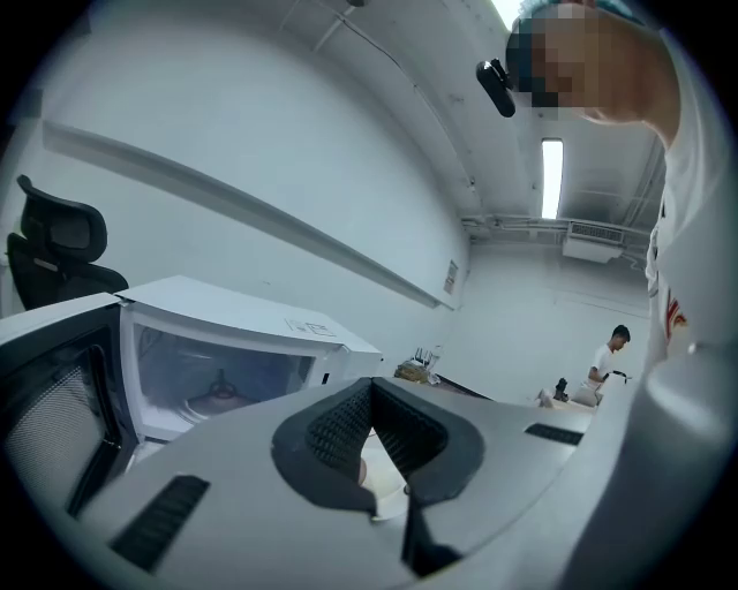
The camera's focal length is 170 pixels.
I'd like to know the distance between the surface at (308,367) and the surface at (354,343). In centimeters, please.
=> Best guess: 9.7 centimeters.
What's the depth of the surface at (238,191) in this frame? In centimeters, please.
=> Maybe 82.6 centimeters.
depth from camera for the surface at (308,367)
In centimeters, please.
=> It's 29.4 centimeters away.
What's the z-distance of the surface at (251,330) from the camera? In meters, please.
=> It's about 0.211 meters away.
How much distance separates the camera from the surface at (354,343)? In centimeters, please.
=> Around 33.1 centimeters.
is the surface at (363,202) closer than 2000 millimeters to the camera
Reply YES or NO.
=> YES
